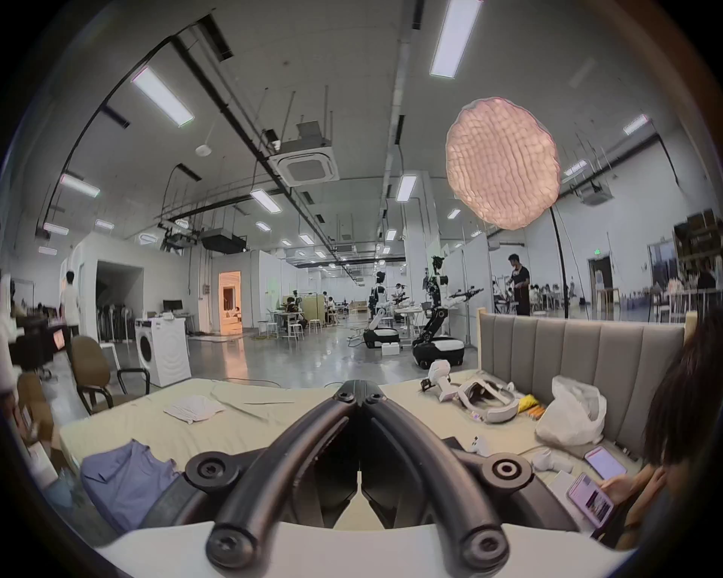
Work out how far the spot at pixel 259,242 is from the camera's viewpoint.
1. 7.39 m
2. 13.03 m
1.
i need the depth for the spot at pixel 477,372
1. 1.83 m
2. 0.66 m
3. 1.10 m
4. 3.04 m
3.
Along the optical axis, what's the offset from the spot at pixel 319,119 to the spot at pixel 324,210?
1. 4.40 m
2. 0.88 m
3. 2.58 m
4. 1.51 m
1.
Estimate how far the spot at pixel 319,119 lies from the spot at pixel 259,242 in the physical scene.
1. 2.44 m
2. 5.06 m
3. 3.51 m
4. 1.69 m
2.
From where this photo was taken, how far away is the spot at pixel 285,350?
1. 3.01 m
2. 4.32 m
2.
The spot at pixel 301,268: less than 6 m from camera?
1. Yes
2. No
2.
The spot at pixel 328,342 is less than 2.1 m from camera, true?
1. No
2. Yes
1.
